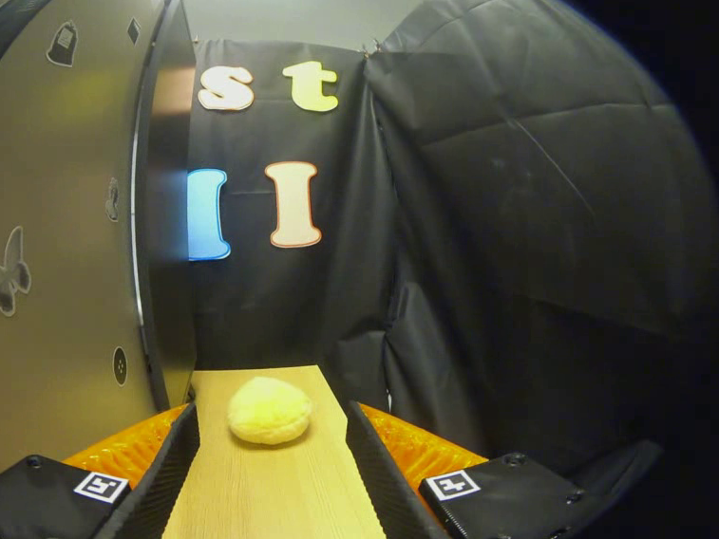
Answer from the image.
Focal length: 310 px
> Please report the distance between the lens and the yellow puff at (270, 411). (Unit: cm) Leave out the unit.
46.4
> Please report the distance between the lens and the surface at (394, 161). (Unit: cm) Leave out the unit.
94.1
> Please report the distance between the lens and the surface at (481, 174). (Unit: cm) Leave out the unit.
60.7
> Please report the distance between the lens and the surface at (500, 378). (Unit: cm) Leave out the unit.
61.9
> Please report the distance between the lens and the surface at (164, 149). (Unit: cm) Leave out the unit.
32.7
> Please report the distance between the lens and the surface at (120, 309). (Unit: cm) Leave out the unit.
22.6
